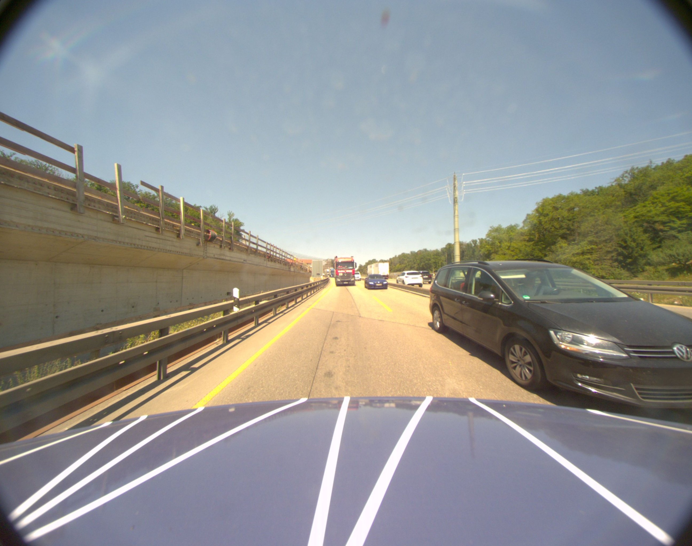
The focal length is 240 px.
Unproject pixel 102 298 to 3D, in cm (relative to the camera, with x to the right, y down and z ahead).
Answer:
(-783, 73, 778)

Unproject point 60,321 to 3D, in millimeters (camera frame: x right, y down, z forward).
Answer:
(-7823, 1237, 6632)

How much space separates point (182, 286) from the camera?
1161cm

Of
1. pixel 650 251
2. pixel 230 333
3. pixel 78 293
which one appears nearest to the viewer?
pixel 230 333

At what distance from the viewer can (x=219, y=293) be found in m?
15.2

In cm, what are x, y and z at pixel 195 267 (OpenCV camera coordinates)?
(-755, -39, 1203)

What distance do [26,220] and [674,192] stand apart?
84.8 meters

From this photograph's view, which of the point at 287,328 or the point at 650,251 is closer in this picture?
the point at 287,328

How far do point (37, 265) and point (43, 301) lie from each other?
92 cm

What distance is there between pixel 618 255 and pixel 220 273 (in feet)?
236

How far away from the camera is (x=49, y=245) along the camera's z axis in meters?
5.62

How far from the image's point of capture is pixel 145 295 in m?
9.48

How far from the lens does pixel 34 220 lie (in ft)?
17.3

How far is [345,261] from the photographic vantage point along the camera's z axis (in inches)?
1203

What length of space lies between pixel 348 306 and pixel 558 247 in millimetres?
63068

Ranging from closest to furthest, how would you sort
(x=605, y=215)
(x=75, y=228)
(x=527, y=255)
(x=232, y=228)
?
(x=75, y=228), (x=232, y=228), (x=605, y=215), (x=527, y=255)

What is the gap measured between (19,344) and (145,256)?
11.7 ft

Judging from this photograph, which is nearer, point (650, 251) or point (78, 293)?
point (78, 293)

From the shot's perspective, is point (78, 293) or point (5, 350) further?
point (78, 293)

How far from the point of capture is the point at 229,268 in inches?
608

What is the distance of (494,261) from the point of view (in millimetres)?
76928

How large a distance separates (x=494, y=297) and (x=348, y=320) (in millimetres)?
4842

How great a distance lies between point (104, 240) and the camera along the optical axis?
22.3ft
